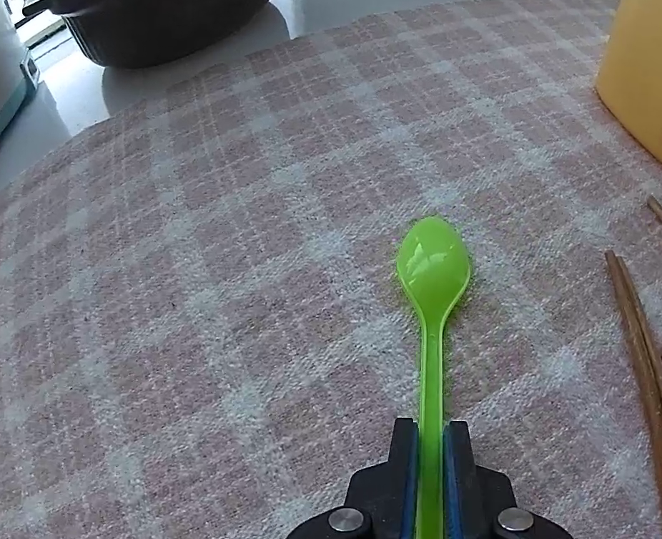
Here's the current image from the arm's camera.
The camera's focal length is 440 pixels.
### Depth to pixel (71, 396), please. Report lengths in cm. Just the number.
14.0

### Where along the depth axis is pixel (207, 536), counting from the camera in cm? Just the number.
11.2

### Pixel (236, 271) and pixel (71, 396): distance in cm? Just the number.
8.0

